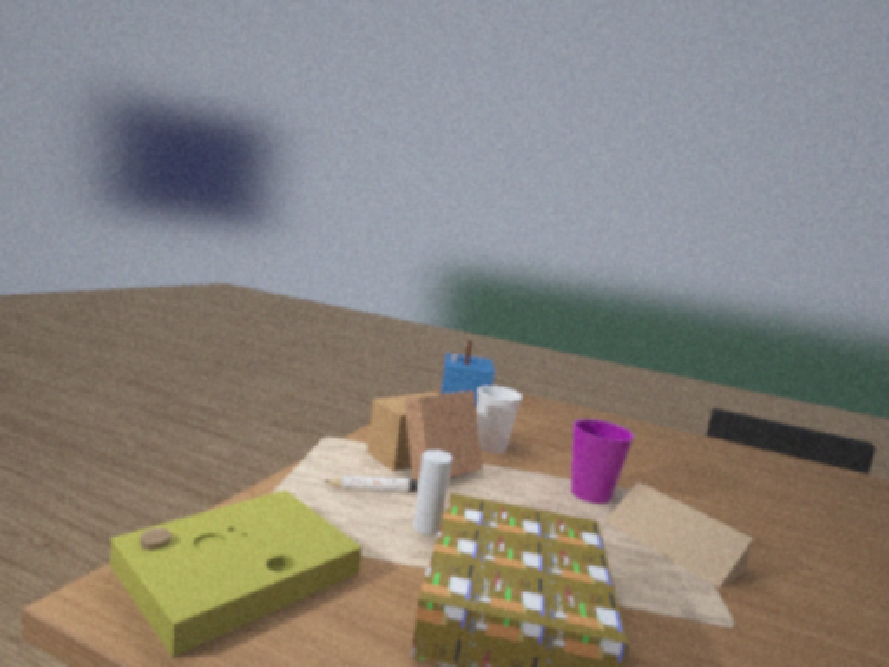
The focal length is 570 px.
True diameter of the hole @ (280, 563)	1 inch
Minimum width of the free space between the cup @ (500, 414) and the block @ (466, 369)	6 inches
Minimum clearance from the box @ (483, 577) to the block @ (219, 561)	3 inches
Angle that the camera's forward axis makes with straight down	79 deg
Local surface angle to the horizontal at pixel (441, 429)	68 deg
